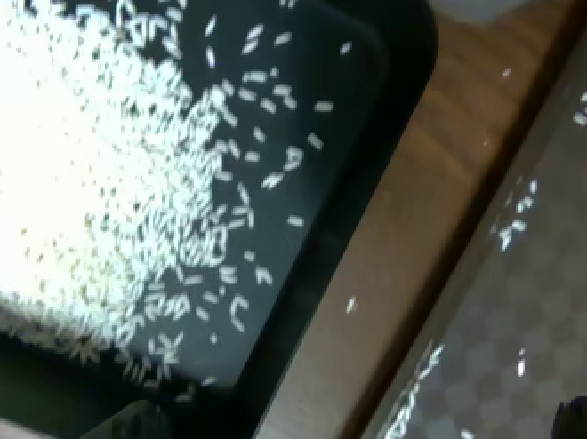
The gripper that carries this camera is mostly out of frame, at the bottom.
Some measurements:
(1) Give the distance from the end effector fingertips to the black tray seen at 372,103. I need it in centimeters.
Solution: 15.5 centimeters
